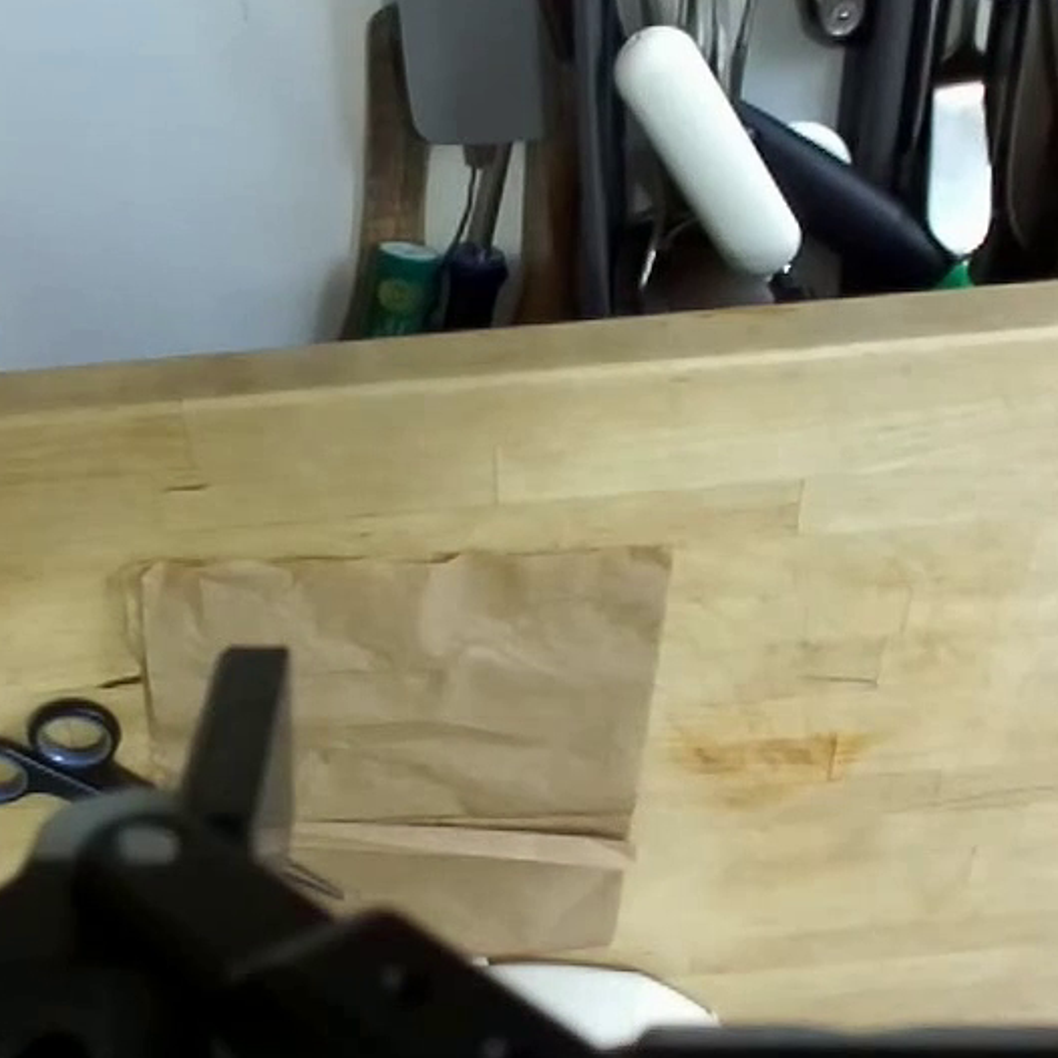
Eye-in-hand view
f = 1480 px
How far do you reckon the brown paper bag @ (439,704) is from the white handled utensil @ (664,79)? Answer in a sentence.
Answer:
From the brown paper bag @ (439,704) to the white handled utensil @ (664,79) it is 9 inches.
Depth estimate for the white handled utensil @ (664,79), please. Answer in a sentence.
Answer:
The camera is separated from the white handled utensil @ (664,79) by 20 inches.
